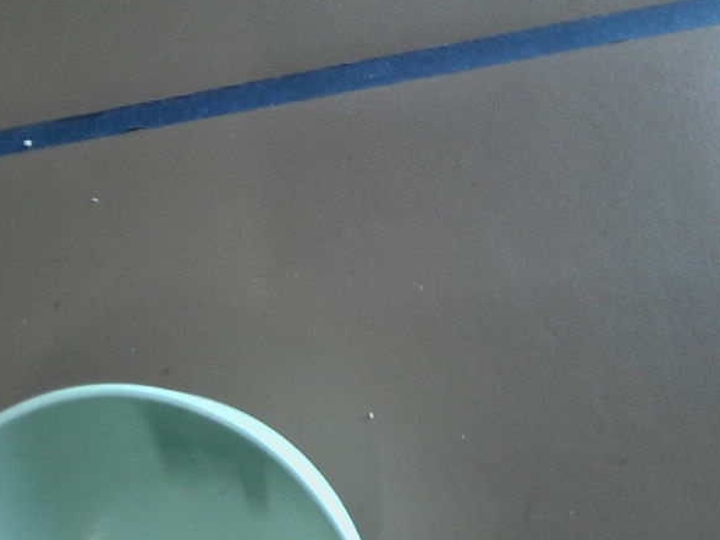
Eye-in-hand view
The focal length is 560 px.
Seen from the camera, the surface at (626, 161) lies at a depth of 18.5 cm.
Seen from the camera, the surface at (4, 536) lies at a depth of 16.4 cm.
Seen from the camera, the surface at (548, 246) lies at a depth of 18.6 cm.
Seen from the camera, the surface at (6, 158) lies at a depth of 21.1 cm.
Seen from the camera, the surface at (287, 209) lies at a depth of 19.7 cm.
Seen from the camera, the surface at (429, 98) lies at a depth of 19.4 cm.
